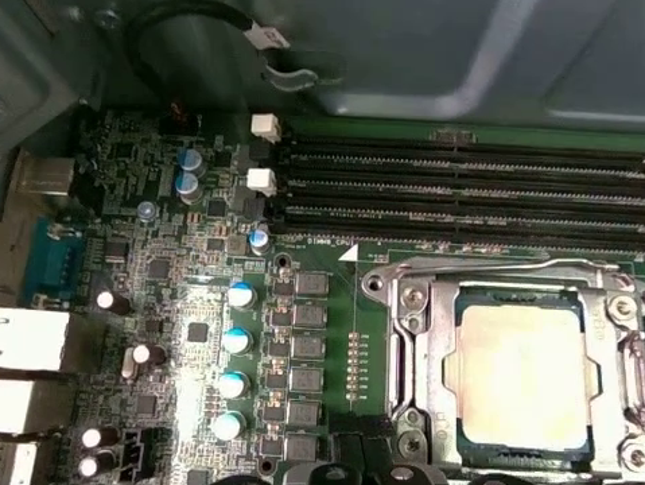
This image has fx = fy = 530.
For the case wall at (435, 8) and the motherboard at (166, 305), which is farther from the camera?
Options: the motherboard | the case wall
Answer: the motherboard
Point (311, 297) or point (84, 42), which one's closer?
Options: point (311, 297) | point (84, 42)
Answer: point (84, 42)
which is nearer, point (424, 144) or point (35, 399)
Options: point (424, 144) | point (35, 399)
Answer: point (35, 399)
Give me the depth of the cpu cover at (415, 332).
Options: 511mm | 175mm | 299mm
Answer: 175mm
